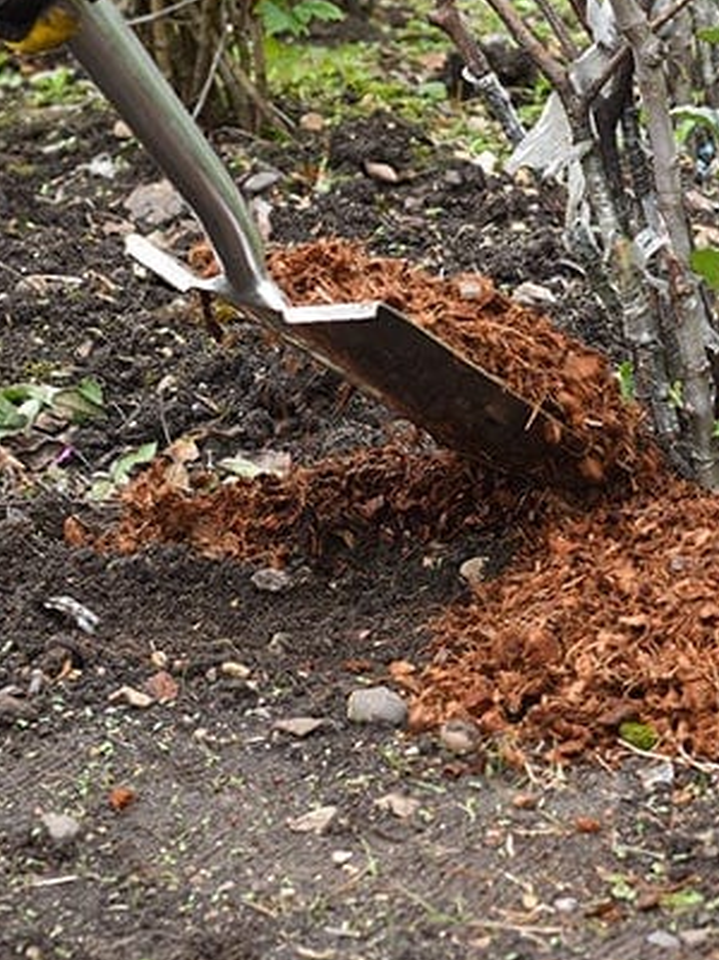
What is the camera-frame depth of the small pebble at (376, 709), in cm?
235.0
